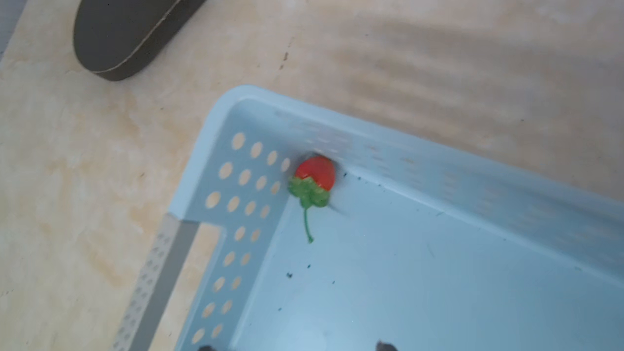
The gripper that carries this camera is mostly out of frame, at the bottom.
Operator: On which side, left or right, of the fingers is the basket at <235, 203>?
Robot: left
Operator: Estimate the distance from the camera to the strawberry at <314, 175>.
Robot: approx. 0.196 m
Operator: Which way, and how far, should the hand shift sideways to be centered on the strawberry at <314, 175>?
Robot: right 0.008 m
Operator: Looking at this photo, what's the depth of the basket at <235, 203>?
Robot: approx. 0.169 m
